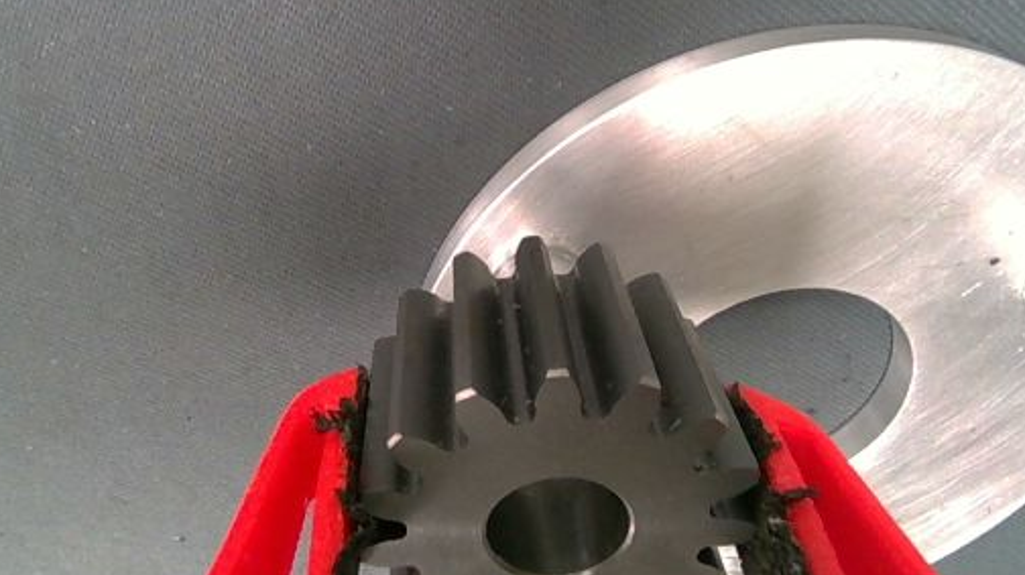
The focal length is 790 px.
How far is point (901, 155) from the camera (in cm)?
12.8
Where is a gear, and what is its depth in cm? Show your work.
Pixel: (562, 460)
Endpoints: (366, 426), (756, 467)
Apparent size = √((756 − 366)² + (467 − 426)²) = 392 px
Real size ≈ 4.0 cm
Depth = focal length × real size ÷ apparent size = 790 × 4.0 ÷ 392 = 8.1 cm
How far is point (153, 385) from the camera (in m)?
0.145
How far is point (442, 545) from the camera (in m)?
0.083
